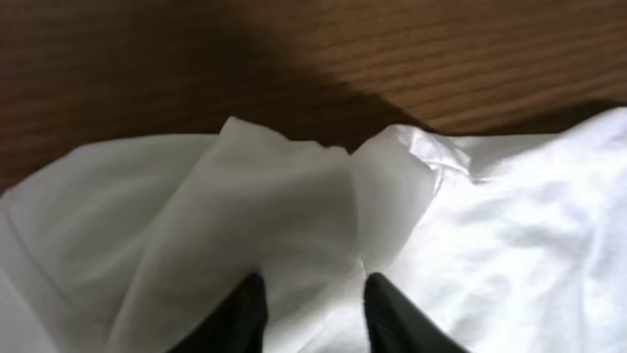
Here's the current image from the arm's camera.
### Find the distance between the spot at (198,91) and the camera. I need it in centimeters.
About 12.1 cm from the camera.

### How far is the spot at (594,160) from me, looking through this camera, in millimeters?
Maybe 146 mm.

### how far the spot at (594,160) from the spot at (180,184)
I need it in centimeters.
17.8 cm

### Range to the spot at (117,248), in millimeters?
About 99 mm from the camera.

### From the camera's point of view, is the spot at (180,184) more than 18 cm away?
No

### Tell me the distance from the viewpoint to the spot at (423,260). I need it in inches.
The depth is 5.2 in.

